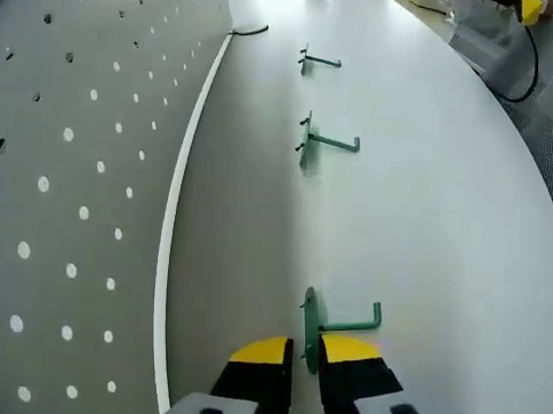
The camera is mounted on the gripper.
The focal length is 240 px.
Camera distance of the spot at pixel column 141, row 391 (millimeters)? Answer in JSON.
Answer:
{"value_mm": 89}
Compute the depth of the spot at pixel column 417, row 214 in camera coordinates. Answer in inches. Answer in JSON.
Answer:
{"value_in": 5.5}
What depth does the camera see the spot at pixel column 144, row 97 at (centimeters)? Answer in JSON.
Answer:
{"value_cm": 12.7}
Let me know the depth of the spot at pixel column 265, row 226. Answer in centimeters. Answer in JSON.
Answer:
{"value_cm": 15.0}
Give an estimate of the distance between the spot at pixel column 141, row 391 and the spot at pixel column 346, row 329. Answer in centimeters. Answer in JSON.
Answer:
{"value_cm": 12.4}
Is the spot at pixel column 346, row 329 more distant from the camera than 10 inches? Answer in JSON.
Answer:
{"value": false}
